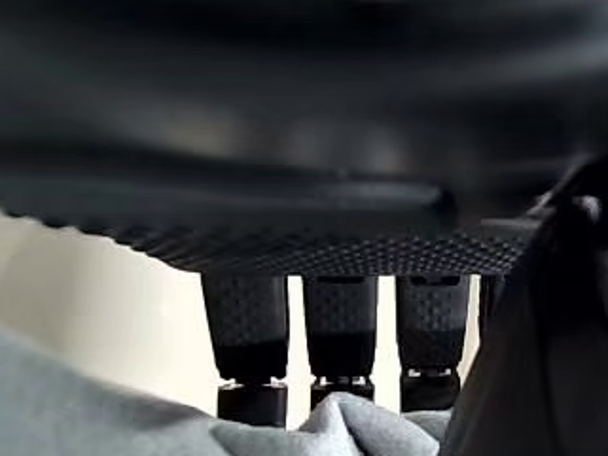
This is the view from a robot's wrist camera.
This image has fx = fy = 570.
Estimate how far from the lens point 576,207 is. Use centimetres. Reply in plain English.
Point 576,207 sits 5.9 centimetres from the camera.
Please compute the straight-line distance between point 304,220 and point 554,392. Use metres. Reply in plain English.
Taking depth into account, point 304,220 and point 554,392 are 0.033 metres apart.
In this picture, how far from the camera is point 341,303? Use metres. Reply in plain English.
The depth of point 341,303 is 0.123 metres.
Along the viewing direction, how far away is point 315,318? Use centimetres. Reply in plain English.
The estimated depth of point 315,318 from the camera is 12.6 centimetres.
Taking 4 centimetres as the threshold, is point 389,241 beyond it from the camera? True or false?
true
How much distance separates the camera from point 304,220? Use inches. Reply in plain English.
Point 304,220 sits 2.6 inches from the camera.
